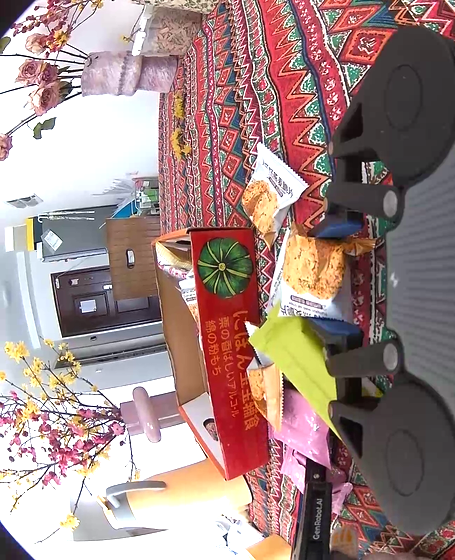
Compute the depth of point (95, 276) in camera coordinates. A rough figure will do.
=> 162 inches
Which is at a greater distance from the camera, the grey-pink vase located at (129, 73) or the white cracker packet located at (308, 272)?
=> the grey-pink vase
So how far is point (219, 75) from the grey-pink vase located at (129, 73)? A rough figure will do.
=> 13 inches
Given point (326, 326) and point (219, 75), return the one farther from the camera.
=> point (219, 75)
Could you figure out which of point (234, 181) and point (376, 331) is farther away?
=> point (234, 181)
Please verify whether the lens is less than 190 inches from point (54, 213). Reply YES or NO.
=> YES
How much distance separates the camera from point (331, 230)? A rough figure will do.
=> 4 inches
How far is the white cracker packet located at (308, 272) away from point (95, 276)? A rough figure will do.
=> 193 inches
